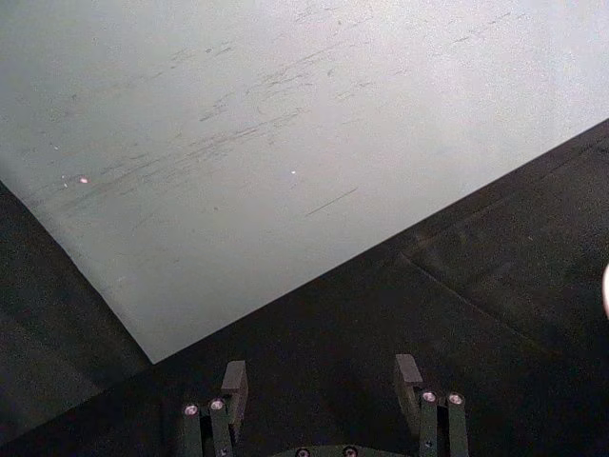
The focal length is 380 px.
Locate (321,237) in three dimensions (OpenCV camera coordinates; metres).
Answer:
(0.032, 0.030, 0.778)

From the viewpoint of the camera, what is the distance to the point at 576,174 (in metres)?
0.442

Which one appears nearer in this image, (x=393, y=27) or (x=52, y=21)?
(x=52, y=21)

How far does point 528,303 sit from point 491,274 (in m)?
0.043

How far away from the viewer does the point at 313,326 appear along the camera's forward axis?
37.1 centimetres

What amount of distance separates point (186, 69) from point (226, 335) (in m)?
0.432

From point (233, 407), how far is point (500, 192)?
1.386 feet

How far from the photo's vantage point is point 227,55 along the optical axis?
0.616m

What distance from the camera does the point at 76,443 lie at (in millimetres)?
349

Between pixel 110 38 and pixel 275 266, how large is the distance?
0.477 metres

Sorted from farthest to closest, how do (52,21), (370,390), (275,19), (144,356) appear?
(144,356) > (275,19) > (52,21) > (370,390)

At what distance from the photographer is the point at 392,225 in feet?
2.730

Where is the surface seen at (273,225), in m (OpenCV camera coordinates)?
(-0.063, 0.004, 0.733)

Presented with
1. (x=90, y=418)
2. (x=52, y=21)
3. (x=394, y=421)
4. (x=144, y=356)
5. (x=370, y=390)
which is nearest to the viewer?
(x=394, y=421)

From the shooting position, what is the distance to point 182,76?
60.3cm

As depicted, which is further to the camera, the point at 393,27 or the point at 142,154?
the point at 393,27

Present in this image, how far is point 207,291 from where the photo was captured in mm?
729

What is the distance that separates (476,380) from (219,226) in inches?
20.57

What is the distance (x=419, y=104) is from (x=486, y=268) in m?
0.498

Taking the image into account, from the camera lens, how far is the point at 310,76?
2.207ft

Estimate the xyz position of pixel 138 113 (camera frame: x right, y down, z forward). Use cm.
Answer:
(-26.9, -17.5, 59.8)

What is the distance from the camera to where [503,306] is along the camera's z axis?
320mm

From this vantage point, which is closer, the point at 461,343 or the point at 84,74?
the point at 461,343
